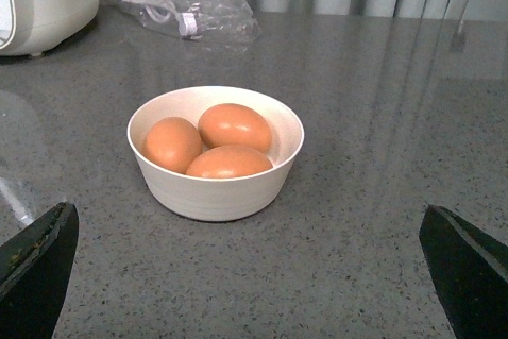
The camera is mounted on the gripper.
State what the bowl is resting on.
The bowl is on a dark grey speckled surface.

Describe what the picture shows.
A white bowl holding three brown eggs sits on a dark speckled surface, with dark gripper fingers at the left and right edges and a white object and clear plastic in the background.

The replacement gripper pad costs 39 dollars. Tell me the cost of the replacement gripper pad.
The replacement gripper pad costs 39 dollars.

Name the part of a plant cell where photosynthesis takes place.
Photosynthesis takes place in the chloroplasts.

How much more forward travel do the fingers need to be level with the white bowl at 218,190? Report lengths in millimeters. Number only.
115

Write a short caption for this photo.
Three brown eggs rest in a white bowl on a dark speckled surface.

